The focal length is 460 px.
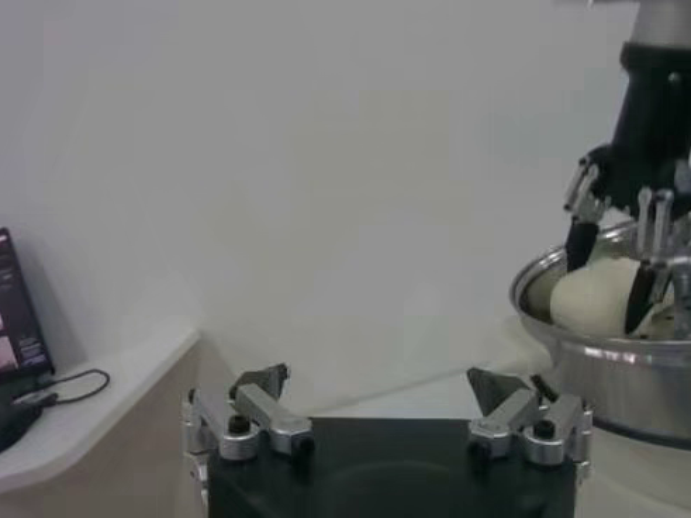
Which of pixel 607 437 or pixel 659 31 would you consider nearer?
pixel 659 31

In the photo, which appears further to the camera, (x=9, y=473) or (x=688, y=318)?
(x=9, y=473)

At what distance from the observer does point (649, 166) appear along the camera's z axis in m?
0.305

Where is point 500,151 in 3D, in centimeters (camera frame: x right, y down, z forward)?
(22.7, -15.8, 67.2)

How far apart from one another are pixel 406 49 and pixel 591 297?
461mm

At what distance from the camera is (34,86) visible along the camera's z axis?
72.6 cm

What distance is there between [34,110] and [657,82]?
82.6 cm

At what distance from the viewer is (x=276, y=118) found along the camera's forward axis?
700 mm

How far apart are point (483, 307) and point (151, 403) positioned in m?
0.596

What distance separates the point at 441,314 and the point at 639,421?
44.5cm

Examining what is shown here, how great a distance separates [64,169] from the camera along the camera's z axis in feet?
2.452

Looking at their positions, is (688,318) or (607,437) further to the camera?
(688,318)

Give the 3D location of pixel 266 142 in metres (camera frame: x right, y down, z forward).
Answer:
(-0.119, -0.176, 0.709)

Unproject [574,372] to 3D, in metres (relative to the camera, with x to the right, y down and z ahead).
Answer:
(0.163, 0.080, 0.321)

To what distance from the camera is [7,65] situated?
2.373 ft

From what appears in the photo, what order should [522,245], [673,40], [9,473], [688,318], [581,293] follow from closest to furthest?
[673,40] < [581,293] < [688,318] < [9,473] < [522,245]

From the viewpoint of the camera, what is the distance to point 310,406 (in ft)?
2.596

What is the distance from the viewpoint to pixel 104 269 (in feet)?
2.546

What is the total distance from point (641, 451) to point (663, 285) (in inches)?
4.58

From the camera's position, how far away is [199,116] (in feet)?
2.331

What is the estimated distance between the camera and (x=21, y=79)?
0.726 m

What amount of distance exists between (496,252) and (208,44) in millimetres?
531

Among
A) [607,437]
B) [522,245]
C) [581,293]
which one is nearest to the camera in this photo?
[607,437]
